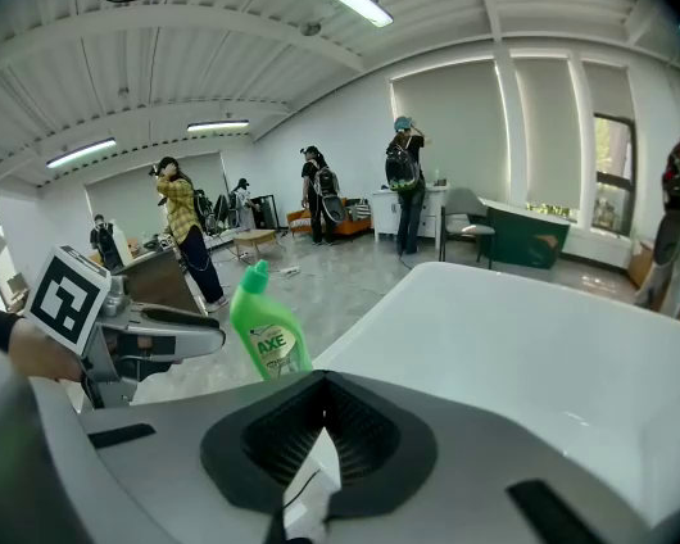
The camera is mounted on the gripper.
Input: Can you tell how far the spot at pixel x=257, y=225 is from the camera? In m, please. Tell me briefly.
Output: 4.51 metres, roughly.
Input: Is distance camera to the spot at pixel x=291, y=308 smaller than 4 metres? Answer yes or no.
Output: Yes.
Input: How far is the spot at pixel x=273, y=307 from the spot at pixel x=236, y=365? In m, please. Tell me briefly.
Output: I'd say 1.09 metres.
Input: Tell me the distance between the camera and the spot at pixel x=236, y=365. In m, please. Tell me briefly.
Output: Roughly 1.02 metres.
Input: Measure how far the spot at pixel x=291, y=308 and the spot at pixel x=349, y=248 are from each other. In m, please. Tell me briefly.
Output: That's roughly 1.47 metres.
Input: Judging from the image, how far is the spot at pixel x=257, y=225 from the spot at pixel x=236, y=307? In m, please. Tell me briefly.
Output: Around 4.87 metres, point to point.
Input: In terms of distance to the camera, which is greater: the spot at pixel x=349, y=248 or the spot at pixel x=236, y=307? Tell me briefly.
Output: The spot at pixel x=349, y=248, by depth.
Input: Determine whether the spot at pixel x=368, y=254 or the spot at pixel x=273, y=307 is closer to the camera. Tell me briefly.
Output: The spot at pixel x=273, y=307 is the nearer one.
